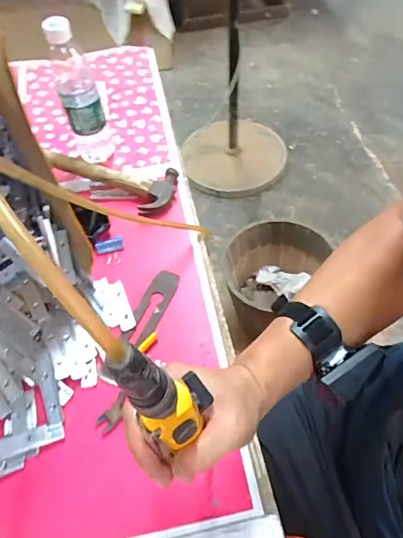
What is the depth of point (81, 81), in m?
0.632
